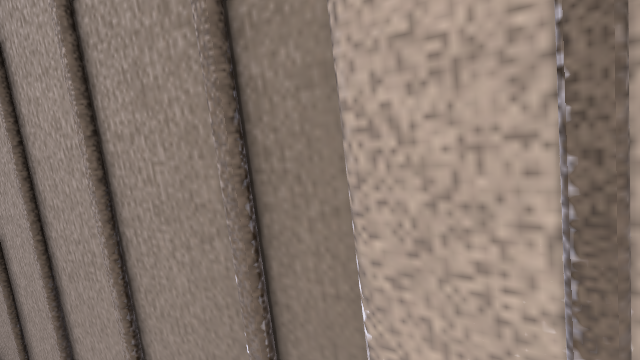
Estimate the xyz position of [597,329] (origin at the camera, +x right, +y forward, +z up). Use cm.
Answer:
(11.3, 17.8, -6.1)

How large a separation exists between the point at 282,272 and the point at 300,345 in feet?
0.184

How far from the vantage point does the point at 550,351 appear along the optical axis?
199 millimetres

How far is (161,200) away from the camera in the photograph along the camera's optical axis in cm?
40.1

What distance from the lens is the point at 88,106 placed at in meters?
0.438

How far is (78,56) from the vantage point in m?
0.430

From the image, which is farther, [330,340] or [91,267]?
[91,267]

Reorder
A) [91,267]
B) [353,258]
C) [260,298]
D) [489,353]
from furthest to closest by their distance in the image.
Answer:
[91,267] > [260,298] > [353,258] > [489,353]

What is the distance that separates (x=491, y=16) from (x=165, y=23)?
0.256 meters

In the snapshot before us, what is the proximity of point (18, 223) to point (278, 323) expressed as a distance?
0.558 meters

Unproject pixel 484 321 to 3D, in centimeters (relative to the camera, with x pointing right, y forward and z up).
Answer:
(8.1, 21.6, -7.0)

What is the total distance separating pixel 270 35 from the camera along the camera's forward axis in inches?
10.95

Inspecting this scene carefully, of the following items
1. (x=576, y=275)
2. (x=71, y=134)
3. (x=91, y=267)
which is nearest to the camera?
(x=576, y=275)

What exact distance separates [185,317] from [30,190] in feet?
1.110

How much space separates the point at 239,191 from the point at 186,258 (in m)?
0.126

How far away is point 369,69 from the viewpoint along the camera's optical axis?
22.7 centimetres

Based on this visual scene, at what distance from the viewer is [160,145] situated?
0.383 m

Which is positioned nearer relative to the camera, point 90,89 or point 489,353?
point 489,353

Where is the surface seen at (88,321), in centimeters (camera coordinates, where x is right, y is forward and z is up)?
(-30.6, 57.7, -18.7)

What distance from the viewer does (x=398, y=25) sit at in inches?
8.36

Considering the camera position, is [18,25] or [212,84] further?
[18,25]

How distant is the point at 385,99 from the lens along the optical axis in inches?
8.86

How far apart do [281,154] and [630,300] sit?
0.202m
